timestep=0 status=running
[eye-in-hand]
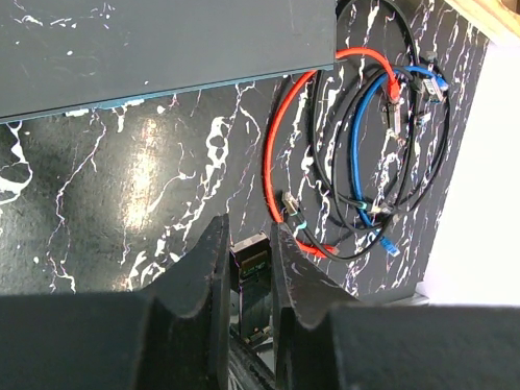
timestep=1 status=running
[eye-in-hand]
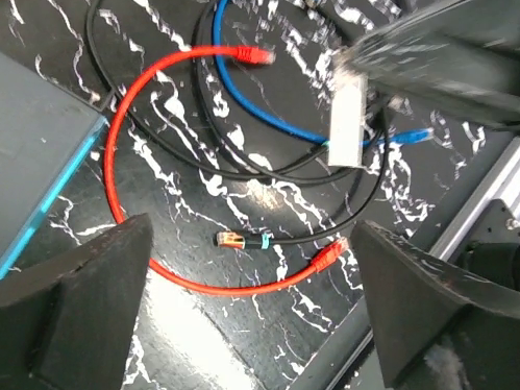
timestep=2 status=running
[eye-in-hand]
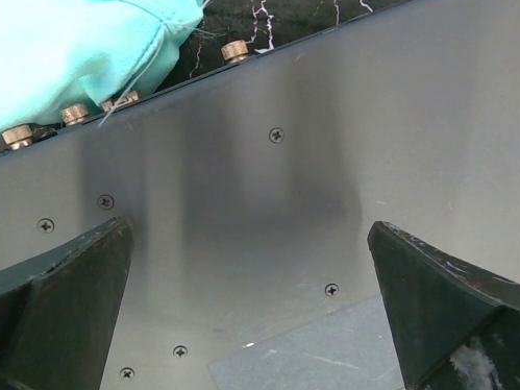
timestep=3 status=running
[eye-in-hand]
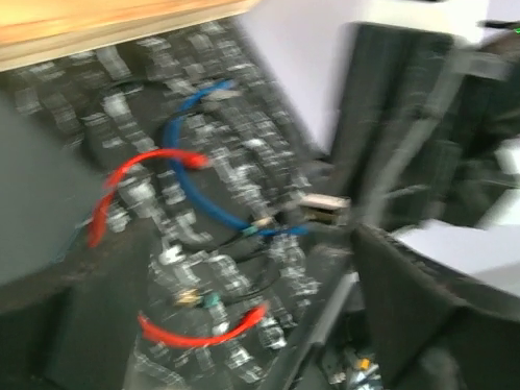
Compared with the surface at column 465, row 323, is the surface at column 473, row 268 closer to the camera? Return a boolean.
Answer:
false
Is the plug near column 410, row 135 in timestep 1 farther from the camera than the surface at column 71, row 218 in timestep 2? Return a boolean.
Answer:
true
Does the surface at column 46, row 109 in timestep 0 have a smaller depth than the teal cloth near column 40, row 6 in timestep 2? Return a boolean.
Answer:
false
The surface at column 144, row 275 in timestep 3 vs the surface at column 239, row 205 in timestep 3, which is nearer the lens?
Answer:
the surface at column 144, row 275 in timestep 3
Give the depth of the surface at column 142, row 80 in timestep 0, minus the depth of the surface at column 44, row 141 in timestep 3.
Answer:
-10.1 centimeters
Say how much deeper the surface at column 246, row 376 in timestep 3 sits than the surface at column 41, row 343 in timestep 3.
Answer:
roughly 38.6 centimeters
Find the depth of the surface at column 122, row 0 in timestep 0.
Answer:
roughly 21.7 centimeters
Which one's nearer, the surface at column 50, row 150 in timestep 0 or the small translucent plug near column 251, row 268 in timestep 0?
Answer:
the small translucent plug near column 251, row 268 in timestep 0
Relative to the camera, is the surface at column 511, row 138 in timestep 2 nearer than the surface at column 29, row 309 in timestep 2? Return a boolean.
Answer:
false
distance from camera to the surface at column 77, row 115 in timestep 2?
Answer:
roughly 15.6 centimeters
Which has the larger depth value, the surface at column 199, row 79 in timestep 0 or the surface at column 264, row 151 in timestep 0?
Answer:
the surface at column 264, row 151 in timestep 0
